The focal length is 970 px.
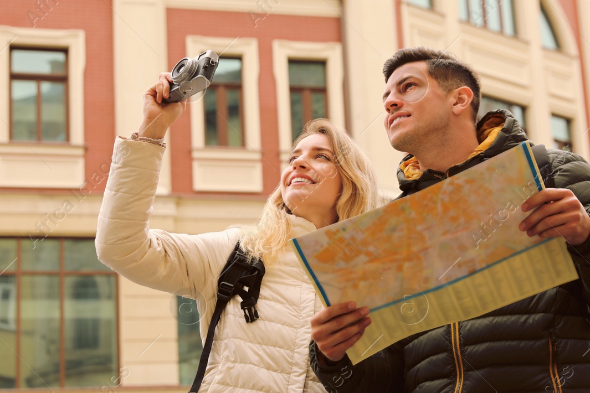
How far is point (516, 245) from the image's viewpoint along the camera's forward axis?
2744 mm

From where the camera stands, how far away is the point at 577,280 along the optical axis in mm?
3002

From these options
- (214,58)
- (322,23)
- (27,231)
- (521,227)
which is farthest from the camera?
(322,23)

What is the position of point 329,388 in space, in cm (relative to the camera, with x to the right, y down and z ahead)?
(12, 65, 330)

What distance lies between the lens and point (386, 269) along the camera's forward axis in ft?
9.27

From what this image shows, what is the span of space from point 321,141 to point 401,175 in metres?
0.72

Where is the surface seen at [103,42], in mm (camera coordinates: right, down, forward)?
(-3265, -2636, 16574)

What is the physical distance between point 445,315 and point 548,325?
0.35 metres

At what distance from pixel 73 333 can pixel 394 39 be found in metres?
7.84

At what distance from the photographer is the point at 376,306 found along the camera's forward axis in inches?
113

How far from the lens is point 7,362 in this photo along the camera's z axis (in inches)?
580

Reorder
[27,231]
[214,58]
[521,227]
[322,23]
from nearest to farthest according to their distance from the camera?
[521,227] < [214,58] < [27,231] < [322,23]

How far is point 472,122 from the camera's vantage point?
351 centimetres

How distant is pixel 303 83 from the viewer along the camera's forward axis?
17.7 m

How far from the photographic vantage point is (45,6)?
16422mm

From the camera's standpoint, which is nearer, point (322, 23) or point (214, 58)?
point (214, 58)

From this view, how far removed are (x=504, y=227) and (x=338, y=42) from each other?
15.5 metres

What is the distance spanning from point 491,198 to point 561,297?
1.65 ft

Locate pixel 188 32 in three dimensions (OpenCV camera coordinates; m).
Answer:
(-1.87, -2.89, 17.10)

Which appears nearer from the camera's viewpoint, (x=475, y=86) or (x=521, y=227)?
(x=521, y=227)

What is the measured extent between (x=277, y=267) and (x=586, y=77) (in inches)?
732

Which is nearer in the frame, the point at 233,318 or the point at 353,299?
the point at 353,299

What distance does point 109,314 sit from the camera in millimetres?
15350
